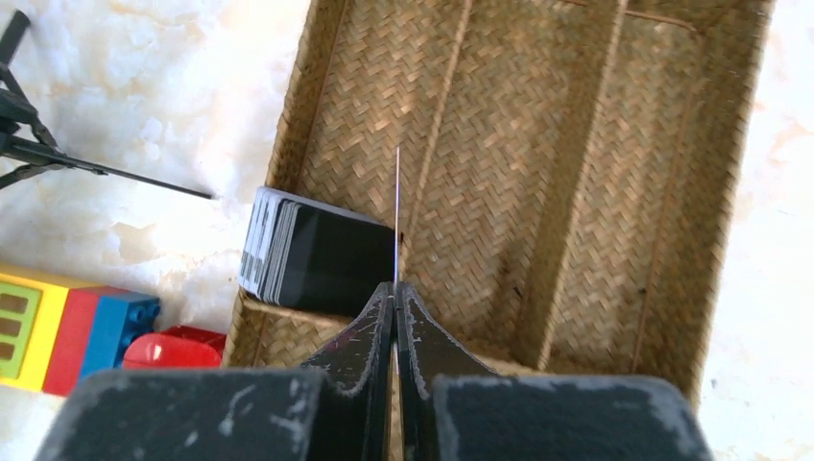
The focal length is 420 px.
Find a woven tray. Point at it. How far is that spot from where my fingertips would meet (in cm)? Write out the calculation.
Where the fingertips would meet: at (396, 290), depth ≈ 14.9 cm
Woven tray: at (561, 108), depth ≈ 28.7 cm
Ahead = object depth - fingertip depth = 28.7 - 14.9 = 13.8 cm
Right of the fingertips ≈ 11.1 cm
Down from the fingertips ≈ -10.8 cm
Distance = √(ahead² + right² + down²) = √(13.8² + 11.1² + (-10.8)²) = 20.7 cm
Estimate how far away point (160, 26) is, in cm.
29.3
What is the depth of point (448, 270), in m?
0.28
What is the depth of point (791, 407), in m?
0.28
